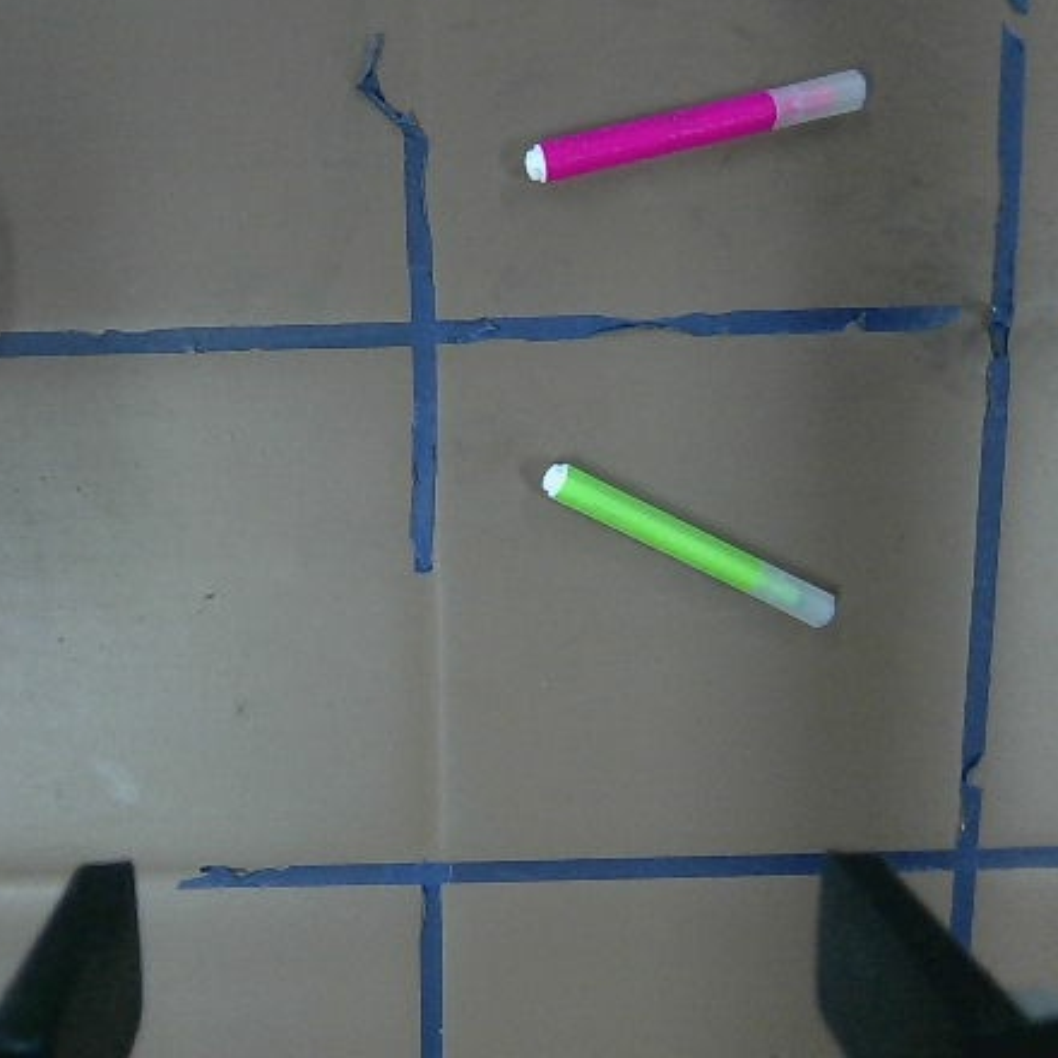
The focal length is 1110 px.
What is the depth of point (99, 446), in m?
0.467
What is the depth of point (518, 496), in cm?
47.0
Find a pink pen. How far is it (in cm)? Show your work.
Location: (650, 138)
Edge pixels: (525, 166), (865, 88)
Size in the image = √((865 − 525)² + (166 − 88)²) = 349 px
True size ≈ 13.7 cm
Depth = focal length × true size / size in the image = 1110 × 13.7 / 349 = 43.6 cm
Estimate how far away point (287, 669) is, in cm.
48.2
